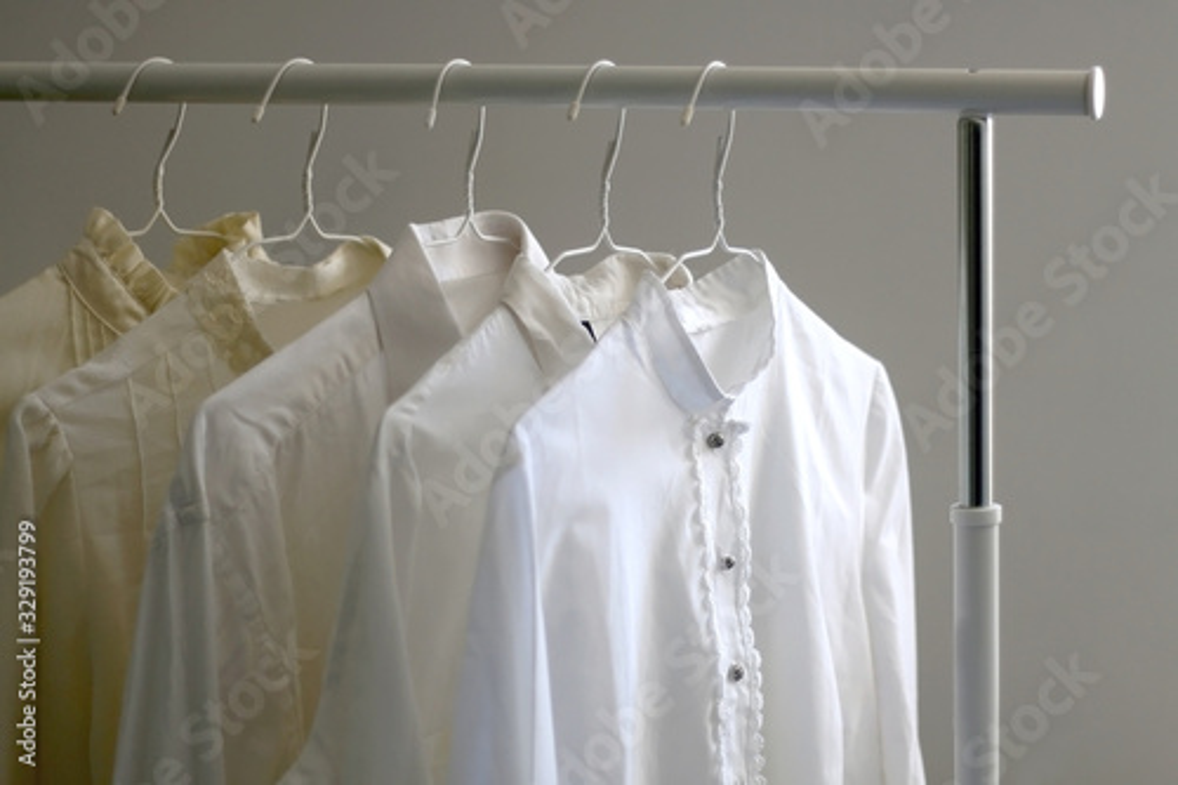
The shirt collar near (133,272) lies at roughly 161 cm from the camera.
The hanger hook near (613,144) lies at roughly 150 cm from the camera.
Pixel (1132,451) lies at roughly 206 cm from the camera.
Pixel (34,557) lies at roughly 151 cm from the camera.
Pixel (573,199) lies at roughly 212 cm from the camera.
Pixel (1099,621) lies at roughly 207 cm from the camera.
